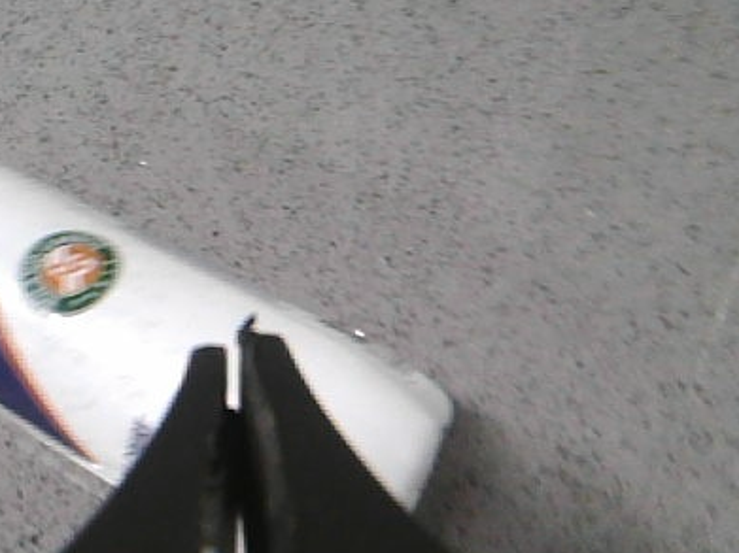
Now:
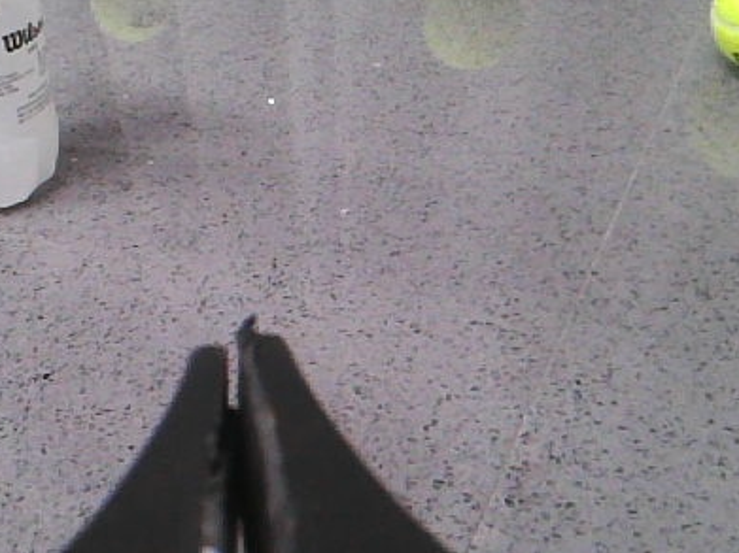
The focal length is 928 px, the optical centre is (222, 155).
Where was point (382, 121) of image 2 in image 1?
[440, 90]
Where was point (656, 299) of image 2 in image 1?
out of view
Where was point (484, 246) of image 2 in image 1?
[563, 336]
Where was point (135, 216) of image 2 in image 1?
hidden
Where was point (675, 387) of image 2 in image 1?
out of view
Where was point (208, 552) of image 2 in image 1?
on the gripper
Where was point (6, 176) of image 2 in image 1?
out of view
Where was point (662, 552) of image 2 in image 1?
out of view
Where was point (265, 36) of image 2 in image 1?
out of view
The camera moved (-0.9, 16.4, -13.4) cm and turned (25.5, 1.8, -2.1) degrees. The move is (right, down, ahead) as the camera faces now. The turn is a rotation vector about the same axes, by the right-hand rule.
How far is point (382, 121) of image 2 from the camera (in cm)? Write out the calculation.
Match in image 1: (440, 90)
Lens distortion: small
Corrected for the turn = (440, 90) rotated by (-25.5, -1.8, 2.1) degrees = (418, 528)
Disparity in y = 528 − 121 = 407 px
Pixels from centre = 528 − 155 = 373 px
Depth = (focal length × move down − pixels from centre × move ahead) ÷ disparity = (928 × 16.4 − 373 × (-13.4)) ÷ 407 = (15219.2 − (-4998.2)) ÷ 407 = 20217.4 ÷ 407 = 49.7 cm
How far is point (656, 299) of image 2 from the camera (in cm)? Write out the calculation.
Match in image 1: out of view, so can't triangulate
Estimated depth ≈ 37.0 cm
